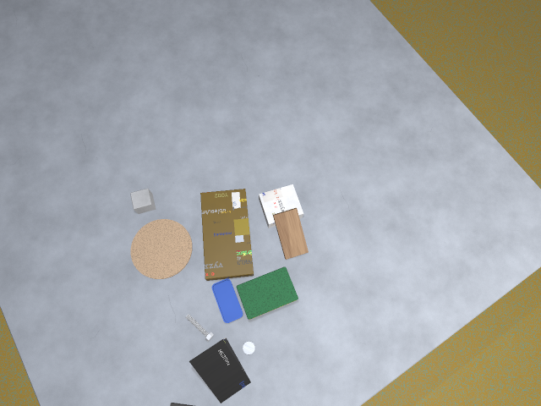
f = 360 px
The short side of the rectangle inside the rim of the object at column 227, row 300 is 1.2 inches.
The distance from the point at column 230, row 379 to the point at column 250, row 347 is 2.2 inches.
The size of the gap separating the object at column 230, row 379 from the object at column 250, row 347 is 0.5 inches.
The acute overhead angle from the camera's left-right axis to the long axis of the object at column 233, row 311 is 67 deg.
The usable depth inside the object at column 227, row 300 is 0.3 inches.
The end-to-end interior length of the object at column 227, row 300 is 2.5 inches.
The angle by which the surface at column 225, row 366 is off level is 40 deg.
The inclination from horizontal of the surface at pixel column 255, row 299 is 0 deg.
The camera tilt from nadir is 18 deg.
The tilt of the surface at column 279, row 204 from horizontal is 0 deg.
